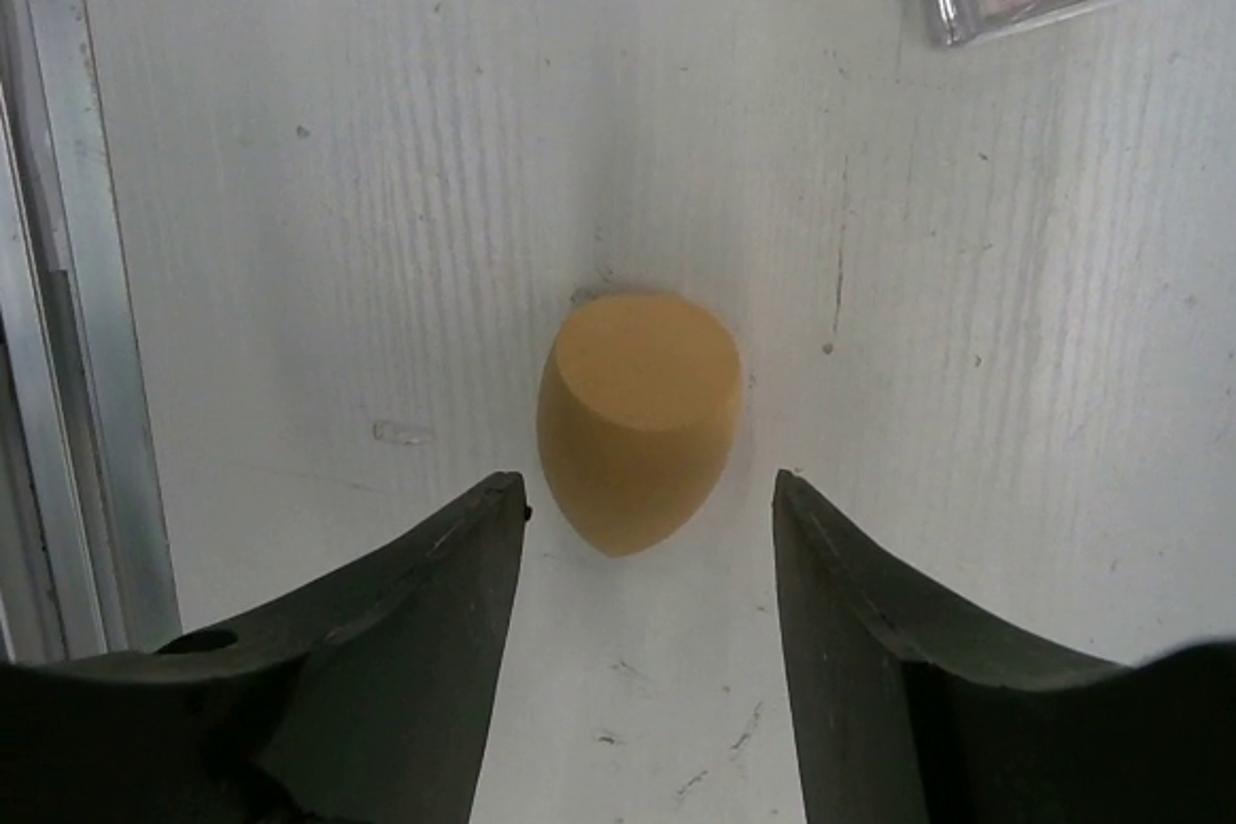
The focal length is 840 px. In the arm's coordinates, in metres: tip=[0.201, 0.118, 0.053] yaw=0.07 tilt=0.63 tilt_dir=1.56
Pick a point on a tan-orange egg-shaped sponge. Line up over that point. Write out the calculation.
Tan-orange egg-shaped sponge: pixel (636, 417)
Where the gripper would land: (644, 484)
Error right in the picture ≈ -0.001 m
Error up in the picture ≈ 0.013 m
Picture right, in the arm's axes = (cos(yaw), sin(yaw)) = (cos(0.07), sin(0.07)) = (0.998, 0.070)
Picture up, in the arm's axes = (-sin(yaw), cos(yaw)) = (-0.070, 0.998)
Move = error right · picture right + error up · picture up = -0.001 · (0.998, 0.070) + 0.013 · (-0.070, 0.998) = (-0.002, 0.013) m
Goal = tip + move = (0.201, 0.118) + (-0.002, 0.013) = (0.199, 0.131) m
Length of the move = √((-0.002)² + 0.013²) = 0.013 m
Already lined up (within 0.02 m)? 0.013 < 0.02, so yes
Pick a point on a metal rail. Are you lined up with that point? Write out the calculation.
Metal rail: pixel (54, 304)
Where the gripper would land: (644, 484)
Error right in the picture ≈ -0.128 m
Error up in the picture ≈ 0.027 m
Picture right, in the arm's axes = (cos(yaw), sin(yaw)) = (cos(0.07), sin(0.07)) = (0.998, 0.070)
Picture up, in the arm's axes = (-sin(yaw), cos(yaw)) = (-0.070, 0.998)
Move = error right · picture right + error up · picture up = -0.128 · (0.998, 0.070) + 0.027 · (-0.070, 0.998) = (-0.130, 0.018) m
Goal = tip + move = (0.201, 0.118) + (-0.130, 0.018) = (0.071, 0.136) m
Length of the move = √((-0.130)² + 0.018²) = 0.131 m
Lined up (within 0.02 m)? 0.131 ≥ 0.02, so no
